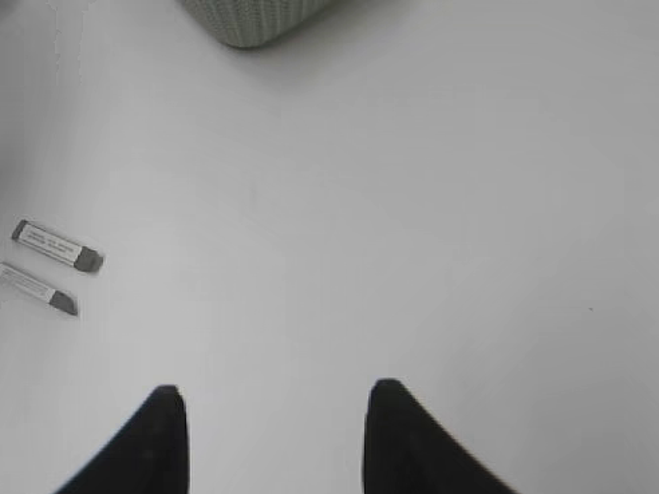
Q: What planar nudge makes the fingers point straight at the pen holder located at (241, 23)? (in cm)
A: left 1.6 centimeters / up 5.7 centimeters
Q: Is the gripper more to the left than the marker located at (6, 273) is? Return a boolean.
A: false
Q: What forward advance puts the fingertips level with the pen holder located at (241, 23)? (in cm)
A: ~36.7 centimeters
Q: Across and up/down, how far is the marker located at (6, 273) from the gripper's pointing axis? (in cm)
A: left 17.2 centimeters / down 9.2 centimeters
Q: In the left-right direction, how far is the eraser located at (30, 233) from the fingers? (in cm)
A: left 16.0 centimeters
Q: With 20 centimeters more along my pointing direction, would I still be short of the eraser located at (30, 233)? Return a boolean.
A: true
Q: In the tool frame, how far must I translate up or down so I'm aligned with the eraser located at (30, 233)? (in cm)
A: down 7.2 centimeters
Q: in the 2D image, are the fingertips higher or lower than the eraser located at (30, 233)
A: lower
